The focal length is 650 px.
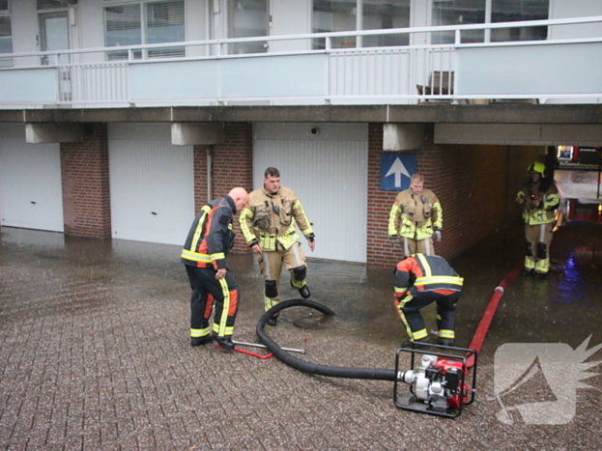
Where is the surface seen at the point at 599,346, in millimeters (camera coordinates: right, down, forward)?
(3234, 1308, 7035)

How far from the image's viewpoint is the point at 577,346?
7.06 metres

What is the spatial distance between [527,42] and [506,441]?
18.0 feet

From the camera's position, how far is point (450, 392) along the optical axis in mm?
5200

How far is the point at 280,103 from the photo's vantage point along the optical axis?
37.1ft

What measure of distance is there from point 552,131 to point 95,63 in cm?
801

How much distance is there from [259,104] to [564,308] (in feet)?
19.7

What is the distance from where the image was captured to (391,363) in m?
6.48

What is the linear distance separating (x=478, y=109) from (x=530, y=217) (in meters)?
2.40

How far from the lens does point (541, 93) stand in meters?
8.40

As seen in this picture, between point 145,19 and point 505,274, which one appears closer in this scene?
point 505,274

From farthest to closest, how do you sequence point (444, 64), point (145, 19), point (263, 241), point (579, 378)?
point (145, 19)
point (444, 64)
point (263, 241)
point (579, 378)

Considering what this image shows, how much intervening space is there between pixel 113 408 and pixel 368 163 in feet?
21.7

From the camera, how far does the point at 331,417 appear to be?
17.4 feet

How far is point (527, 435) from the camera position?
494 centimetres

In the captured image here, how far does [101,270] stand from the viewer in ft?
35.8

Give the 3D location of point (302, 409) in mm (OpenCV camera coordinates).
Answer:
(16, 1543, 5453)

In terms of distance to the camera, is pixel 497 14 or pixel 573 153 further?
pixel 573 153

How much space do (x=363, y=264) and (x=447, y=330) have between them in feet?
16.5

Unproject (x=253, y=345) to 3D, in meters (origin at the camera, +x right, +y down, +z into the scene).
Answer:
(-0.50, 1.27, 6.92)

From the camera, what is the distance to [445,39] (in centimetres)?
1085

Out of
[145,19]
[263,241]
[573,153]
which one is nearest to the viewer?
[263,241]
